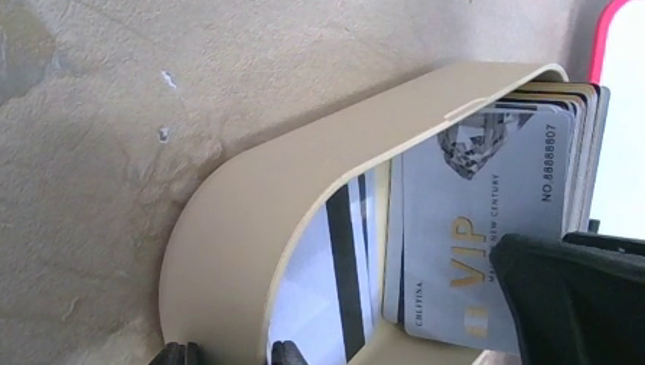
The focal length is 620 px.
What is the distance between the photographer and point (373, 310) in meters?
0.232

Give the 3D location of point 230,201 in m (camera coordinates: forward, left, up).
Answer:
(0.147, 0.022, -0.005)

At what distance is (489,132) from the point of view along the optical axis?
210 mm

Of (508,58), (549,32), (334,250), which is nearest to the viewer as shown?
(334,250)

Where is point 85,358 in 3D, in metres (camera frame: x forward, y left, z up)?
(0.144, 0.058, -0.043)

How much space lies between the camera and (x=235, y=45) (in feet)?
0.553

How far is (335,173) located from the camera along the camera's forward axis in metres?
0.140

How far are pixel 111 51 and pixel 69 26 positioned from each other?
0.011 m

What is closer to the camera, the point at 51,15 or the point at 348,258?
the point at 51,15

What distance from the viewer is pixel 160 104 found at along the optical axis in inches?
5.95

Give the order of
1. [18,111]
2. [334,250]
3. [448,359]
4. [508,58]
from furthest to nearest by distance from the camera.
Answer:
[508,58] → [448,359] → [334,250] → [18,111]

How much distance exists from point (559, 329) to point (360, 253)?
6.7cm

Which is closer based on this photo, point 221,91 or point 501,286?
point 221,91

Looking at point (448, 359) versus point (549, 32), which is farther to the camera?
point (549, 32)

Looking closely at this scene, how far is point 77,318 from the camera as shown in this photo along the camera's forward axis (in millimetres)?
140

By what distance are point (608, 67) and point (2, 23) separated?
0.332 m

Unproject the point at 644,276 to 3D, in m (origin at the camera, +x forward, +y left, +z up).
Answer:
(0.161, -0.080, -0.024)

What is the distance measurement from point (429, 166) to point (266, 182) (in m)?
0.092

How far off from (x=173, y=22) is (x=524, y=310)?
135 millimetres

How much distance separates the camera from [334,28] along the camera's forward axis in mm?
201

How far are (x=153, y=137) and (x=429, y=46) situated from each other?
13.5 centimetres

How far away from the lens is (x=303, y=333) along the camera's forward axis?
0.647 ft

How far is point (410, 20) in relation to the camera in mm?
236
